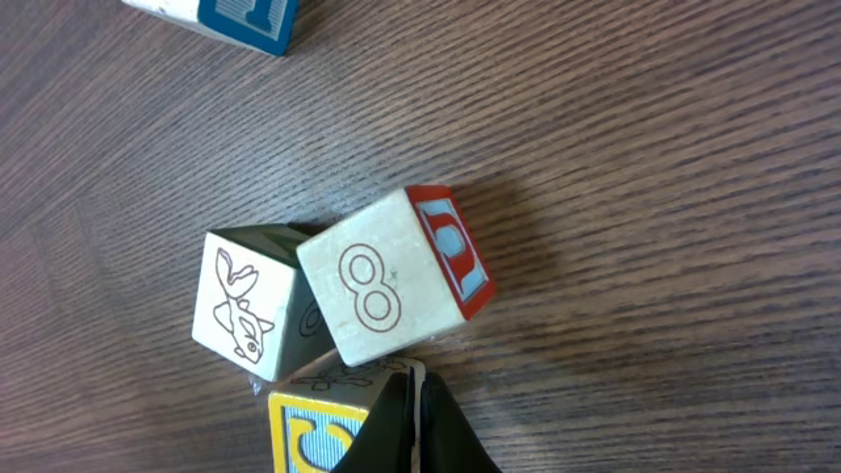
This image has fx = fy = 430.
The white block at pixel 398,276 width? In cm, please. 3.8
